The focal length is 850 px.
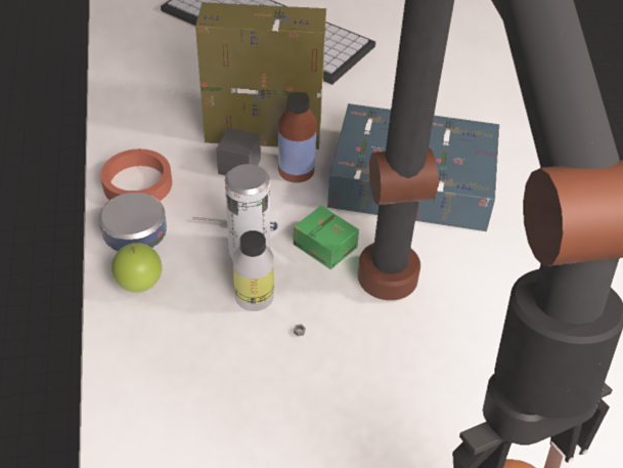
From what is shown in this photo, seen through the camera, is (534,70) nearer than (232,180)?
Yes

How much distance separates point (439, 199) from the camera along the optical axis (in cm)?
110.8

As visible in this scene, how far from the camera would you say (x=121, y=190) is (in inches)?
44.65

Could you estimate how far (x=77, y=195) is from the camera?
7.799 ft

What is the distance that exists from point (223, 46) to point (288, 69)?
0.302 feet

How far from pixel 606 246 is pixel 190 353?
600 mm

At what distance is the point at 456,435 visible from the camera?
36.32 inches

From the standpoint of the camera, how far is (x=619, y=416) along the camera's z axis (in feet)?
3.104

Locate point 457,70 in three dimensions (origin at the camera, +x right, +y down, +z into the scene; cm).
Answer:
(23.7, -26.5, 138.5)

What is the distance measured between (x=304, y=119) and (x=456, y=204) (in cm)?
22.8

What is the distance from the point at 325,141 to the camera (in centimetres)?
125.3

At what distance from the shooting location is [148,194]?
1.134m

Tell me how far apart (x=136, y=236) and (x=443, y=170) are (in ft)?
1.339

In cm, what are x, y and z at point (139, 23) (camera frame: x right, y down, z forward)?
(-29.5, -36.1, 145.4)

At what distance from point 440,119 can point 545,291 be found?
0.695m

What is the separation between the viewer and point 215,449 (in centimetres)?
90.1

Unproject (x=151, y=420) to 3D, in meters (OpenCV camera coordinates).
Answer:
(-0.174, 0.203, 0.923)

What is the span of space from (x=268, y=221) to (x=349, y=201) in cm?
14.7

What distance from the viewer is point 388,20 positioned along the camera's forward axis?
4.851 ft
